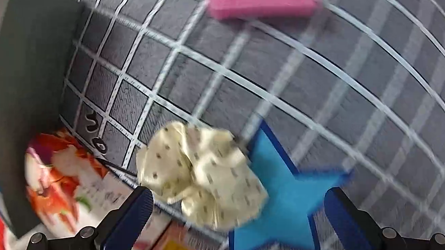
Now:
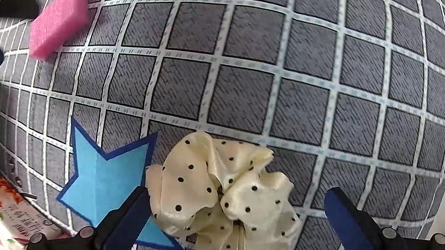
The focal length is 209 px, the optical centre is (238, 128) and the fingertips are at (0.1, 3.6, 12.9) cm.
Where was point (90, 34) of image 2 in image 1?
[311, 33]
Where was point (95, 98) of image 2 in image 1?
[308, 116]
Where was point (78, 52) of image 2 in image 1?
[290, 45]
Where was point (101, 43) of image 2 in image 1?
[328, 57]
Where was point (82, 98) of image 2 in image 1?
[287, 106]
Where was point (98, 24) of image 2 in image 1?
[327, 30]
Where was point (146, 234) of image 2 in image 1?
[296, 236]
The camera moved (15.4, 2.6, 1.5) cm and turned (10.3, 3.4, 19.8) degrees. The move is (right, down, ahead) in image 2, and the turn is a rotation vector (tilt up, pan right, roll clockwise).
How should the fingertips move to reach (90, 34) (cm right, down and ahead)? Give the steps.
Same point in image 1: (311, 33)
Lens distortion: too large to triangulate
Estimated depth: about 13.5 cm
Right of the camera: about -12.9 cm
Down from the camera: about -8.2 cm
From the fingertips = (right, down, depth) - fingertips = (-12.9, -8.2, 13.5) - (0.1, 3.6, 12.9) = (-13.0, -11.8, 0.6) cm
Between the fingers? no
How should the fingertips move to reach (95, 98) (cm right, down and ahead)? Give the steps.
Same point in image 1: (308, 116)
Lens distortion: too large to triangulate
Estimated depth: about 13.6 cm
Right of the camera: about -11.2 cm
Down from the camera: about -2.3 cm
From the fingertips = (right, down, depth) - fingertips = (-11.2, -2.3, 13.6) - (0.1, 3.6, 12.9) = (-11.3, -5.9, 0.7) cm
Between the fingers? no
